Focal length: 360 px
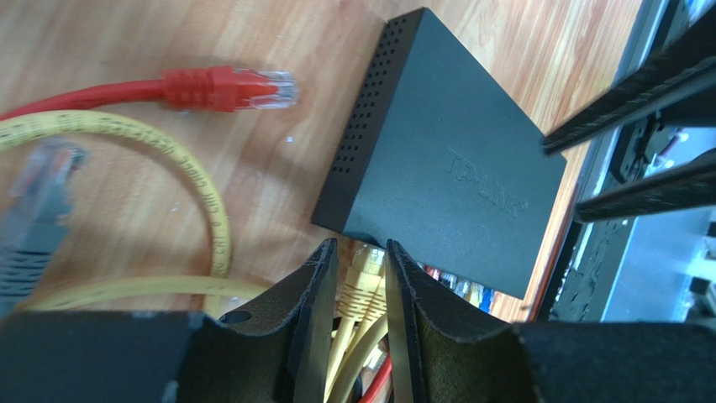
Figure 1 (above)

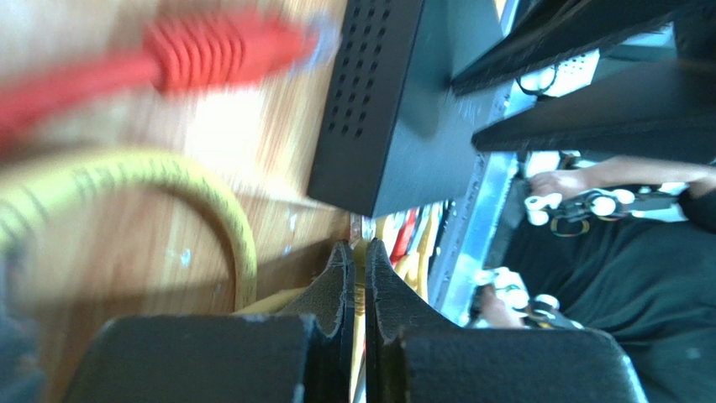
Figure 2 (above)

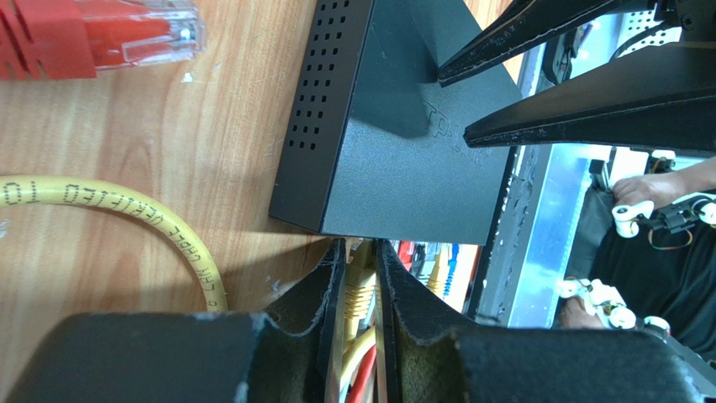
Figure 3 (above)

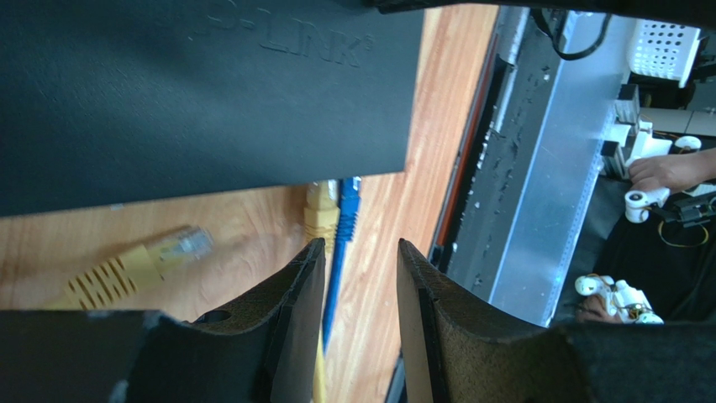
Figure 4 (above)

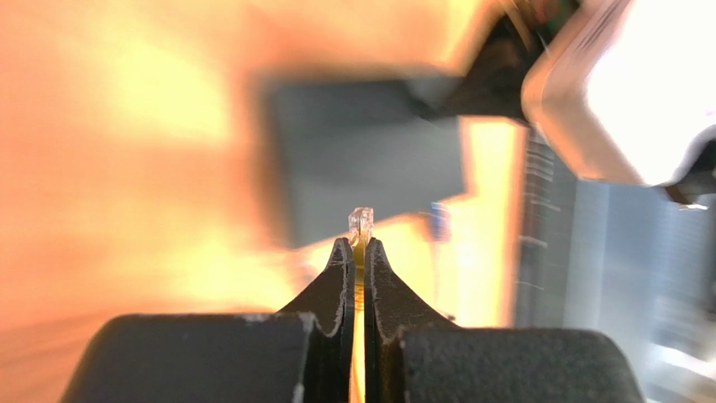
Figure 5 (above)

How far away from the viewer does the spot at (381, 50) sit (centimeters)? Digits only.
26.2
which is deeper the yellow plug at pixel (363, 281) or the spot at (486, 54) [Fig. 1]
spot at (486, 54)
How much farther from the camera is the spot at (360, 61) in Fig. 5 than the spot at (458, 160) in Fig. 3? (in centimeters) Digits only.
8.4
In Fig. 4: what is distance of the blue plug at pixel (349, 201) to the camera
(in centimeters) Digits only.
16.7
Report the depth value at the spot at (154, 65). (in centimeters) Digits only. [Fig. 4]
8.9
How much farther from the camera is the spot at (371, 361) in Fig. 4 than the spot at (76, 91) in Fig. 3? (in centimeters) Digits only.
18.0
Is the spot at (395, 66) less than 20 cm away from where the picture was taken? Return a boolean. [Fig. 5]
False
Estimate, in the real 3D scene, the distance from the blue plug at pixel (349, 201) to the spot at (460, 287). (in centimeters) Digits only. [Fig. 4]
8.2
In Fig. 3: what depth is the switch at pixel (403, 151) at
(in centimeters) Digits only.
12.9
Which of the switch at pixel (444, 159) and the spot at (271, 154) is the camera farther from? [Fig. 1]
switch at pixel (444, 159)
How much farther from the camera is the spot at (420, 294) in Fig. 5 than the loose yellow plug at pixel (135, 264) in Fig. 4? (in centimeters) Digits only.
18.4
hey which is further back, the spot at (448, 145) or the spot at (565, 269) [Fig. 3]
spot at (565, 269)
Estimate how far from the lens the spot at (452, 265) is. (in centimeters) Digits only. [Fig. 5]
32.6
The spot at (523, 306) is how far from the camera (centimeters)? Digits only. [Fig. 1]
29.7
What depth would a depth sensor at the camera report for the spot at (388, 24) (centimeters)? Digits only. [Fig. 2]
10.1
